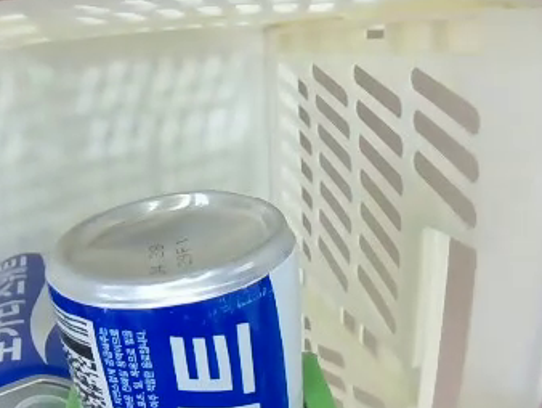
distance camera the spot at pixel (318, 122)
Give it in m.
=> 0.245
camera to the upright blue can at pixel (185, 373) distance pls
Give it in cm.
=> 10.0
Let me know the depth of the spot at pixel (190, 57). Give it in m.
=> 0.257
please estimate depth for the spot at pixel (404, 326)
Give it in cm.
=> 19.7
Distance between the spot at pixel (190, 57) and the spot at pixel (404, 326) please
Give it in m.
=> 0.149
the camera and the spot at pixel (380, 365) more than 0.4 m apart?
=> No
